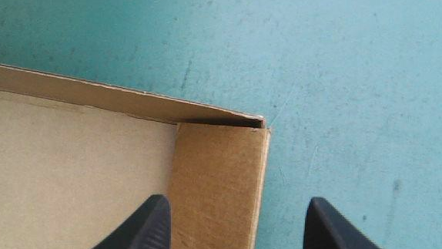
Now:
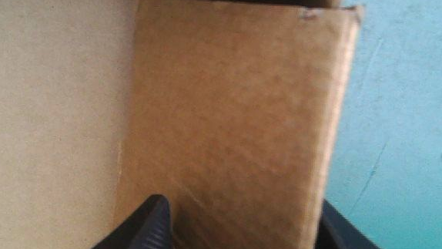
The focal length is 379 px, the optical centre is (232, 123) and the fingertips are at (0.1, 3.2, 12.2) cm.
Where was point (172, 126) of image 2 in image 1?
[196, 184]
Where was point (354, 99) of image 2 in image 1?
[304, 181]
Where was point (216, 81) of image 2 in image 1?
[219, 158]
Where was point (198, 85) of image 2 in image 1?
[210, 162]
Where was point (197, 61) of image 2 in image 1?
[210, 151]
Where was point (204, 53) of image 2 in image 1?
[213, 147]
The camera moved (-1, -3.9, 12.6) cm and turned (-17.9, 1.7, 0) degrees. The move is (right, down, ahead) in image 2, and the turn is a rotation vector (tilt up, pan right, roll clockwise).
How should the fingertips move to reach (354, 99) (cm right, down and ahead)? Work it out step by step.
Same point in image 1: (304, 181)
Lens distortion: small
Corrected for the turn = (304, 181) rotated by (17.9, -1.7, 0) degrees = (292, 62)
Disparity in x = 292 - 354 = -62 px
Pixels from centre = 292 - 232 = 60 px
Depth = (focal length * move right - pixels from centre * move ahead) / disparity = (379 * (-1) - 60 * 12.6) / (-62) = (-379 - 756) / (-62) = -1135 / (-62) = 18.3 cm
Right of the camera = (x - centre x) * depth / focal length = (354 - 232) * 18.3 / 379 = 5.9 cm
Down from the camera = (y - centre y) * depth / focal length = (99 - 123) * 18.3 / 379 = -1.2 cm
From the fingertips = (right, down, depth) - fingertips = (5.9, -1.2, 18.3) - (0.1, 3.2, 12.2) = (5.8, -4.4, 6.1) cm
Between the fingers? no
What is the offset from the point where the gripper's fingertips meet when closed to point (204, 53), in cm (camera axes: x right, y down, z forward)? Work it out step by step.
Same point in image 1: (213, 147)
Lens distortion: small, but there's too little parallax to triangulate reliably
Depth by eye ~ 11.5 cm
Right of the camera = (x - centre x) * depth / focal length = (204 - 232) * 11.5 / 379 = -0.8 cm
Down from the camera = (y - centre y) * depth / focal length = (53 - 123) * 11.5 / 379 = -2.1 cm
From the fingertips = (right, down, depth) - fingertips = (-0.8, -2.1, 11.5) - (0.1, 3.2, 12.2) = (-0.9, -5.3, -0.7) cm
Between the fingers? no
